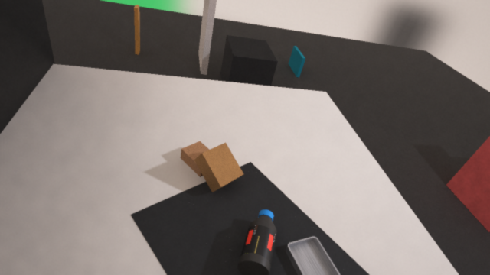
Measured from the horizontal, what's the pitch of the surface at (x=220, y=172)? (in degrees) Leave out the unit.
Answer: 30
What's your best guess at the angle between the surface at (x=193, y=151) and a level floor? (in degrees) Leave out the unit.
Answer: 0
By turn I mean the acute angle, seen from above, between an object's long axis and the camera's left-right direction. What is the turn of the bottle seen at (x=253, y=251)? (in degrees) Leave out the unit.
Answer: 76
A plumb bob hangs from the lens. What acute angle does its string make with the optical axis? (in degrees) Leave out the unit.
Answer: 53
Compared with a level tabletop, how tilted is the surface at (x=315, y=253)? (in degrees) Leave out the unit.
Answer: 0
